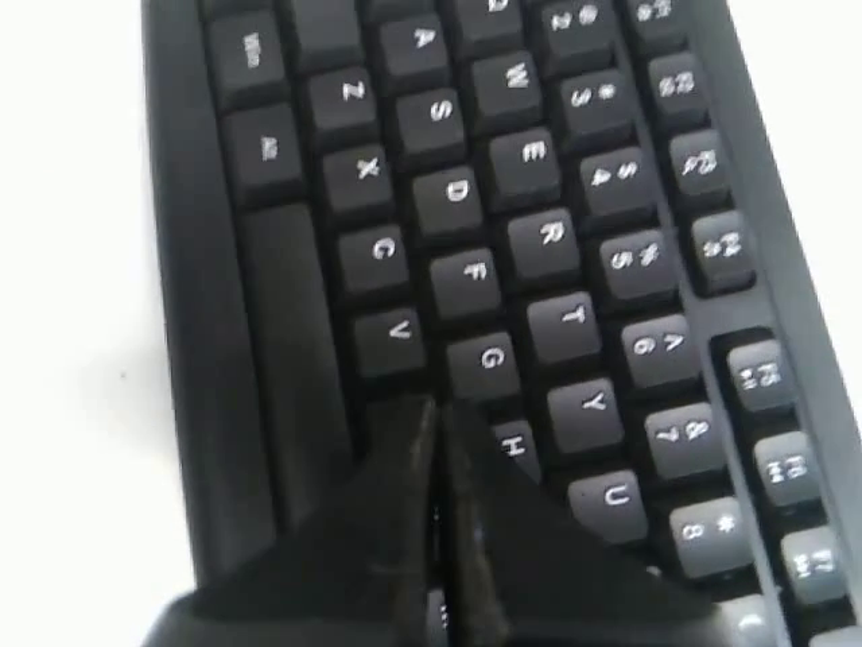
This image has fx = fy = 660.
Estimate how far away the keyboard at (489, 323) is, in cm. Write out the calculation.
Actual size: about 14.7 cm
Edges: (167, 323), (823, 323)
Size in pixels = 823 - 167 = 656 px
Depth = focal length * actual size / size in pixels = 660 * 14.7 / 656 = 14.8 cm
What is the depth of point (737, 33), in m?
0.18
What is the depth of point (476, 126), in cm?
15.4
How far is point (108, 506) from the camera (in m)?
0.16
